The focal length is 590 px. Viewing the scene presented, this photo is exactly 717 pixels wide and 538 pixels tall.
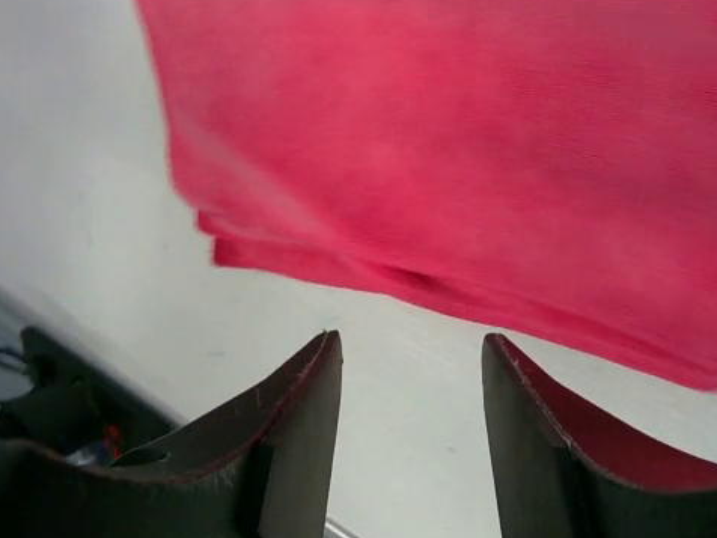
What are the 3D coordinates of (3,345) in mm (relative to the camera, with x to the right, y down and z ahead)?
(-356, 78, 628)

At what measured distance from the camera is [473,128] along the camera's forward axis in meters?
0.232

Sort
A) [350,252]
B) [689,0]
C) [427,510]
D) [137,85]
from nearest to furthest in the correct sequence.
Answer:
[689,0], [350,252], [427,510], [137,85]

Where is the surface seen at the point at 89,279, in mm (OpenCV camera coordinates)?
(-210, 8, 485)

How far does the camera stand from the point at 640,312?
0.213 meters

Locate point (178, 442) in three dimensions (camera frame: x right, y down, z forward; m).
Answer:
(-0.024, 0.024, 0.083)

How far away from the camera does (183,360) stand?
0.442 metres

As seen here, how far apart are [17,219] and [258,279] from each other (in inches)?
11.14

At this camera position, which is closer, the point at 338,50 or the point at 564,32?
the point at 564,32

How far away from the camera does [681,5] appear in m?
0.169

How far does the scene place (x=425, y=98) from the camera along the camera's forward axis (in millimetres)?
243

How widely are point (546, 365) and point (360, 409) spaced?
0.124 meters

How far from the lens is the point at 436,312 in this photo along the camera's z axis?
0.288 meters

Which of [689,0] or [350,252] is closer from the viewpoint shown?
[689,0]

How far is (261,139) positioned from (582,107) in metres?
0.161

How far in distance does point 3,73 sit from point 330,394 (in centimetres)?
44.4

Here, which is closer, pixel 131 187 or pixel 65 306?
pixel 131 187

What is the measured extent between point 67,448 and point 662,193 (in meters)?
0.491

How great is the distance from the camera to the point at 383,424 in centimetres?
33.8

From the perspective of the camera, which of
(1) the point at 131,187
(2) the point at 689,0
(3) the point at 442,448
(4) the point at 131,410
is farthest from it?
(4) the point at 131,410

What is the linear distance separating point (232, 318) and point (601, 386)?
23.4 centimetres

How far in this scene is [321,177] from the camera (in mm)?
287

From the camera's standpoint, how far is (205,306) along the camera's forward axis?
404 millimetres
